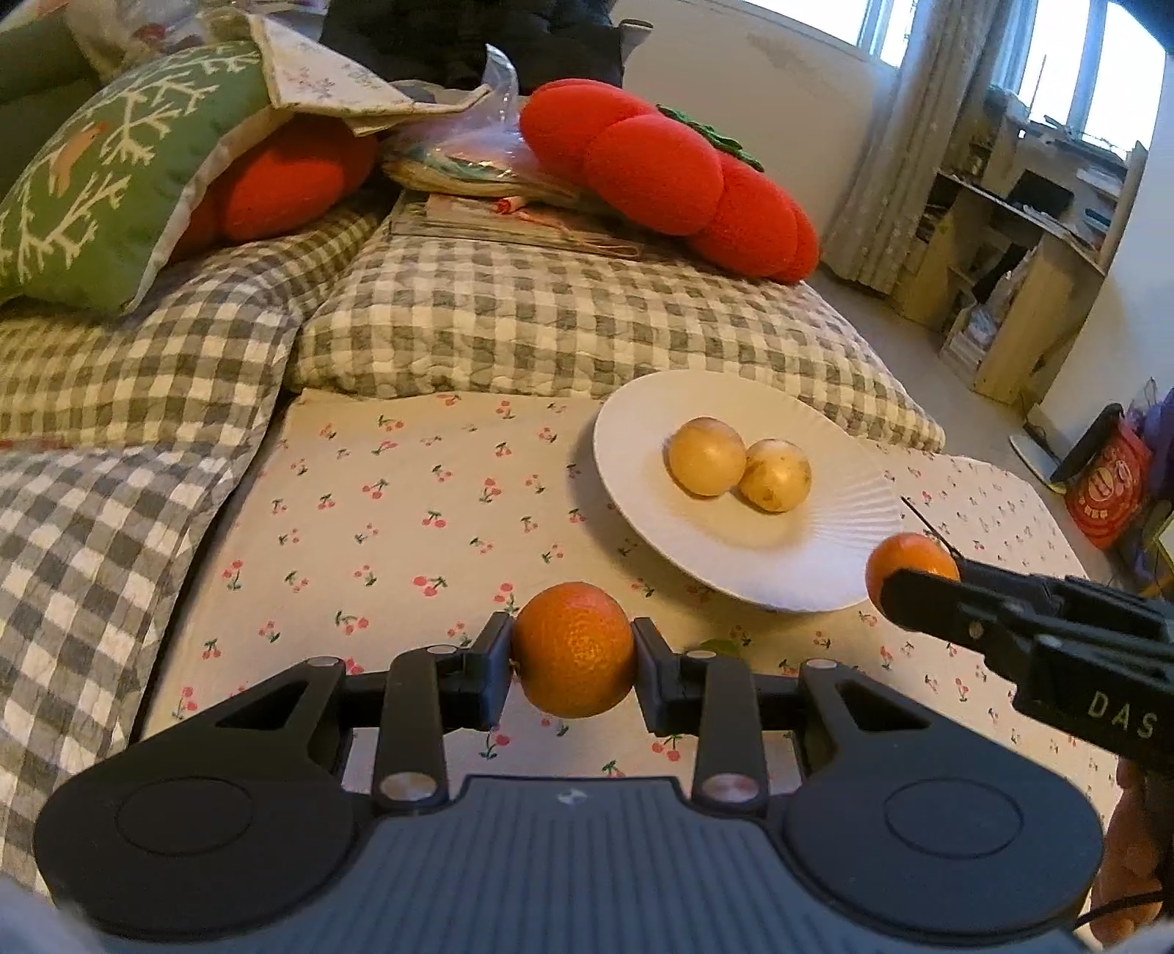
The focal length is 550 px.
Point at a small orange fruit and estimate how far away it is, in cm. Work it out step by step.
Location: (572, 650)
Edge pixels: (552, 587), (595, 714)
Size in the image = √((595 - 552)² + (714 - 587)²) = 134 px
Real size ≈ 3.4 cm
Distance = focal length × real size / size in the image = 550 × 3.4 / 134 = 14.0 cm
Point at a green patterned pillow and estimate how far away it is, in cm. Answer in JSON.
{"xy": [181, 117], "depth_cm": 26.1}
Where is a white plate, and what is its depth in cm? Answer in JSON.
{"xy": [800, 561], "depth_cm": 31.5}
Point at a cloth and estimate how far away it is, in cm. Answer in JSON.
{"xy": [422, 316], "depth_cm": 36.7}
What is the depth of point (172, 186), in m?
0.273
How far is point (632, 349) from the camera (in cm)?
40.7
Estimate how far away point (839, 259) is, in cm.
204.5
